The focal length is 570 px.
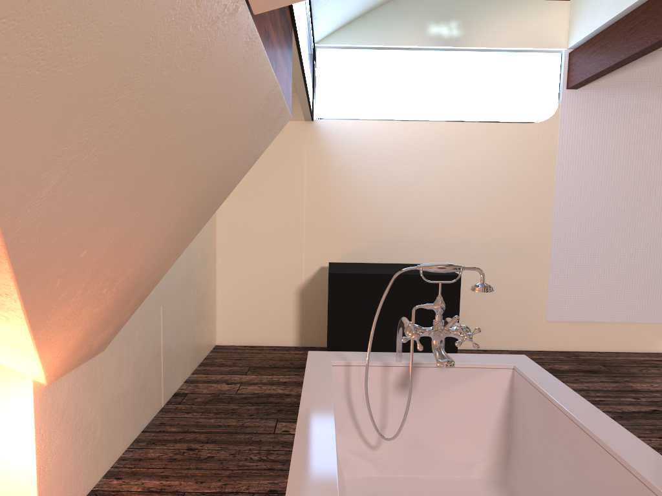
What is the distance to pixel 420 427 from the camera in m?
1.96

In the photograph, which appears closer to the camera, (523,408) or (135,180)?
(135,180)

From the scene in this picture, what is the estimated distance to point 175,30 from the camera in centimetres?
91

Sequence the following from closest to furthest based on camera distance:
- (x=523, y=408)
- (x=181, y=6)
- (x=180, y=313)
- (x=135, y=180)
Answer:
(x=181, y=6)
(x=135, y=180)
(x=523, y=408)
(x=180, y=313)

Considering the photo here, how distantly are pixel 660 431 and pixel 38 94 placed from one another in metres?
3.44

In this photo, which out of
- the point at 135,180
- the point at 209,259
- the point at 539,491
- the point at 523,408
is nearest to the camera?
the point at 135,180

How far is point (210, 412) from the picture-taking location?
3.32m

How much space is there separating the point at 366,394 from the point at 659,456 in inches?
33.3

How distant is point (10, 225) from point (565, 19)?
4921 millimetres

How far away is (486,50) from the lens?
186 inches

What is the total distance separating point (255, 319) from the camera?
4917mm

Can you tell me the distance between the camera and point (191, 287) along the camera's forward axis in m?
4.00

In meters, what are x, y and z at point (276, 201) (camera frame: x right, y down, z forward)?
(-0.46, -0.58, 4.79)

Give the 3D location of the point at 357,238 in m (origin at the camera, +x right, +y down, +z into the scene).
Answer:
(0.22, -0.27, 4.83)

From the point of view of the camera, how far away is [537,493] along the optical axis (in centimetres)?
168

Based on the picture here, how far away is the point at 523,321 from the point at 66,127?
462cm

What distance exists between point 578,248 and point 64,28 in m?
4.82

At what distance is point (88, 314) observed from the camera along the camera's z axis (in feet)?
5.76

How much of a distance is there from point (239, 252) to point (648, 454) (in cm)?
392

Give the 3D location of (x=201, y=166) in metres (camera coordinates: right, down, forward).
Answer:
(-0.37, -0.30, 1.64)

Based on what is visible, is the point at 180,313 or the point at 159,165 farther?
the point at 180,313

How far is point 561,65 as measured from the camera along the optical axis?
4.72 meters

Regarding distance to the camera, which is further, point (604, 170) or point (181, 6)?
point (604, 170)
